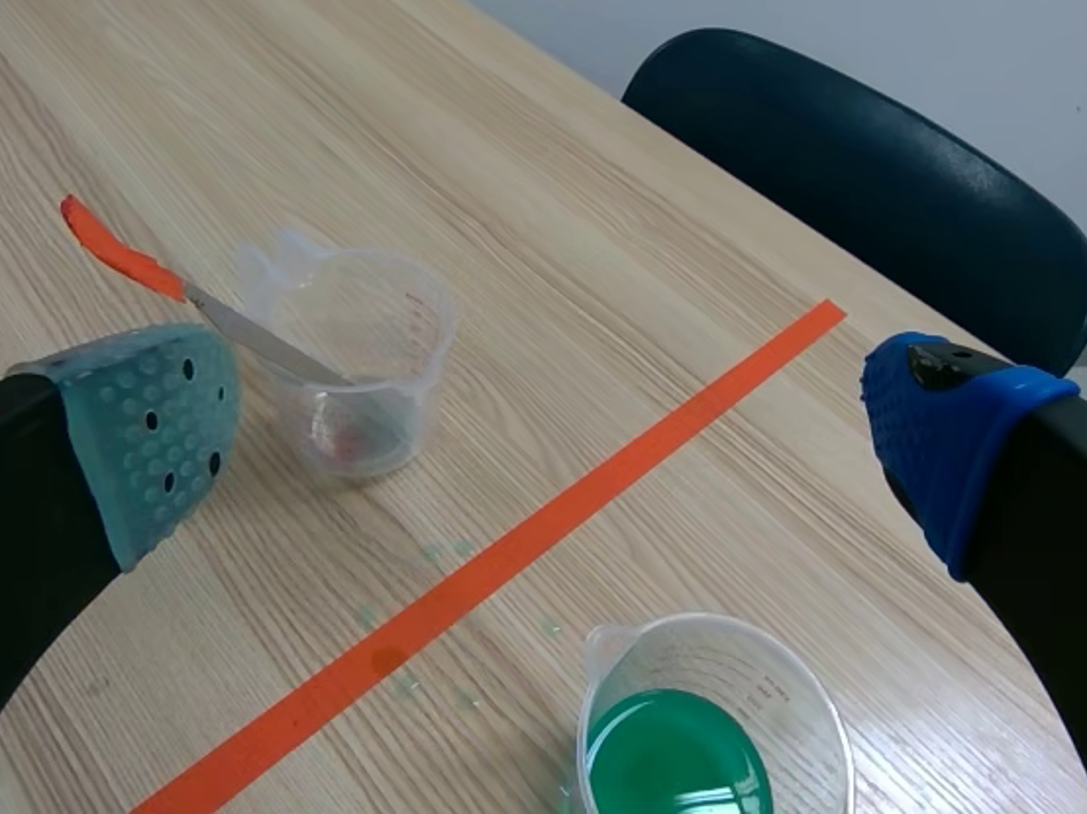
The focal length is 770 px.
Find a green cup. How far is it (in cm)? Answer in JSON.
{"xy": [713, 744], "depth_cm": 30.6}
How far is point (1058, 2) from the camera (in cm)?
101.8
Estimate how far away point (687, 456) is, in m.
0.436
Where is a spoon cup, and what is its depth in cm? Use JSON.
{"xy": [365, 354], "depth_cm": 44.5}
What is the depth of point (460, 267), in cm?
50.9
